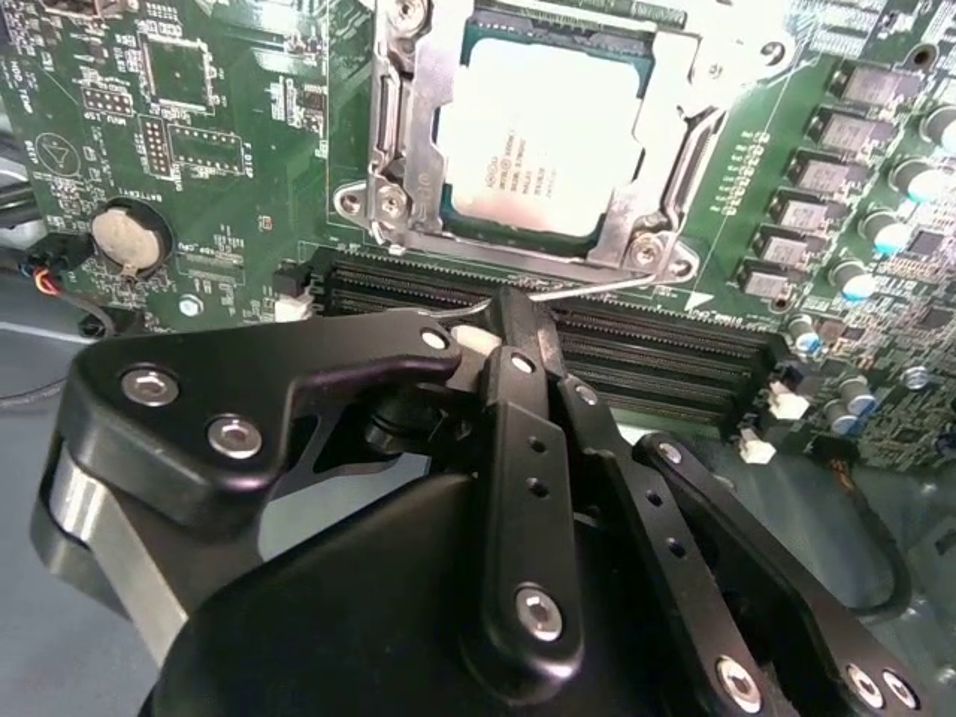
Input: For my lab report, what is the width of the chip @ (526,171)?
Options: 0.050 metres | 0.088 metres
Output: 0.050 metres
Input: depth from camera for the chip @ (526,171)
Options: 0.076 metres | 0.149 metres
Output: 0.149 metres
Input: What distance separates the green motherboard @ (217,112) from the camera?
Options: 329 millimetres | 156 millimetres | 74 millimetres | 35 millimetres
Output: 156 millimetres
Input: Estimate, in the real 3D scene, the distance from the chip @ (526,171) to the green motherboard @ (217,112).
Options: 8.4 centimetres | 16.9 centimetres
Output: 8.4 centimetres
